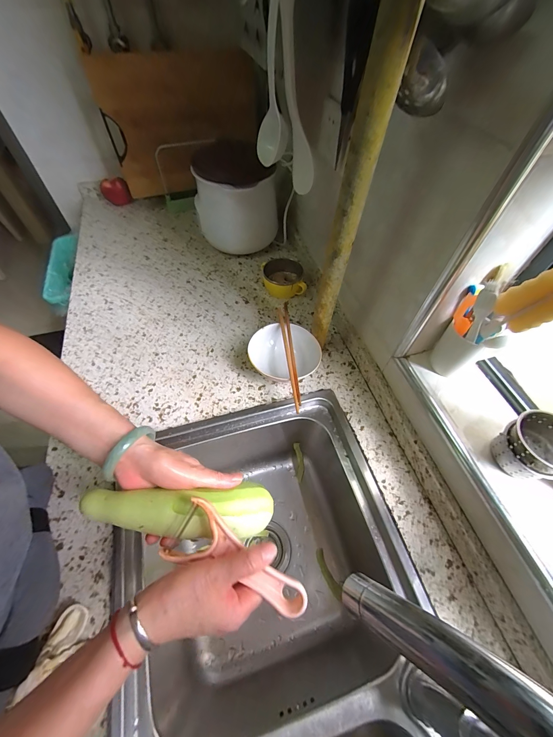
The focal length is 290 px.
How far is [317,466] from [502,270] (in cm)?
49.0

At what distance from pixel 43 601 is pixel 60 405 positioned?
0.785 feet

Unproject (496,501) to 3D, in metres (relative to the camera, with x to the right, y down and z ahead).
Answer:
(0.277, 0.167, 0.360)

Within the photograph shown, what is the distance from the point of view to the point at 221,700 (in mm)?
417

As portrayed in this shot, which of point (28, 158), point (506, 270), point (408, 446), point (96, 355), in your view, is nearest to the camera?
point (506, 270)

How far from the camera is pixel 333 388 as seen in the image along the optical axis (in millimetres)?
565

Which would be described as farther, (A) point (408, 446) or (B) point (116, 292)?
(B) point (116, 292)

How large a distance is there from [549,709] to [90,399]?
1.254 feet

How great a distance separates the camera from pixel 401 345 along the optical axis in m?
0.46

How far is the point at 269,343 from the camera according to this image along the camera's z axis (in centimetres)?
56.2

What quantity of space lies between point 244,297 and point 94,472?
0.47 m

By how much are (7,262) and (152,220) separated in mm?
1900

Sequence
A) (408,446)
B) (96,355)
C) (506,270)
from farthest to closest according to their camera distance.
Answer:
(96,355) → (408,446) → (506,270)

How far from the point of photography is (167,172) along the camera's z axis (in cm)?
81.2

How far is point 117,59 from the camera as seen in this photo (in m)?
0.68

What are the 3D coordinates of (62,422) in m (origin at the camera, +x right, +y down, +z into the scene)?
(-0.229, 0.057, 0.306)

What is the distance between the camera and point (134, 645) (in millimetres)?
224

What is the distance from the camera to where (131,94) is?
70.5 centimetres

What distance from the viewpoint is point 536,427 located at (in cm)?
36.8

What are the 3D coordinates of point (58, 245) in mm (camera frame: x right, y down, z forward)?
(-689, -390, 907)

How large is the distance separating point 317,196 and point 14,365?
650mm

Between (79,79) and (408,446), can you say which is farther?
(79,79)
